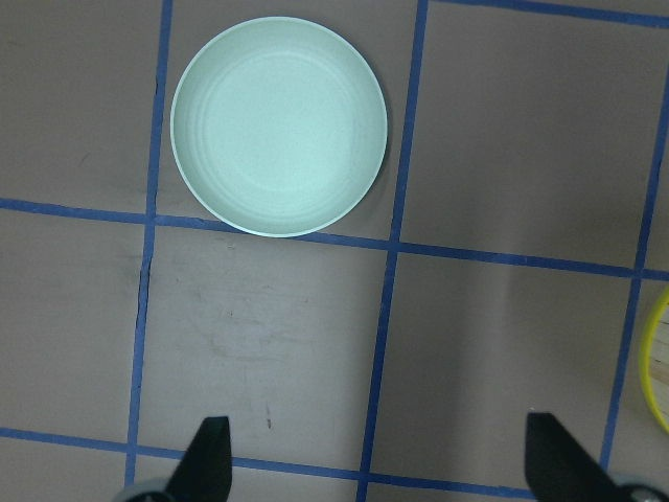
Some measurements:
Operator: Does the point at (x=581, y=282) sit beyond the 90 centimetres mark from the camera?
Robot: no
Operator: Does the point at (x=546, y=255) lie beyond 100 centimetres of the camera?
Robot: no
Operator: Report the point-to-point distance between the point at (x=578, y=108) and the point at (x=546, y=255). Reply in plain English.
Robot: That's roughly 14.6 centimetres.
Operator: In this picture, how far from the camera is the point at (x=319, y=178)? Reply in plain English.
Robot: Estimated at 47.3 centimetres.
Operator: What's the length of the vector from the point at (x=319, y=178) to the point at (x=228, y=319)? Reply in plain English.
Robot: Roughly 16.9 centimetres.
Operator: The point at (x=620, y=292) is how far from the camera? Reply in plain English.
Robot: It's 48.0 centimetres away.
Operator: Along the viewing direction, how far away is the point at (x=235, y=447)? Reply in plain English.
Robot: It's 50.2 centimetres away.
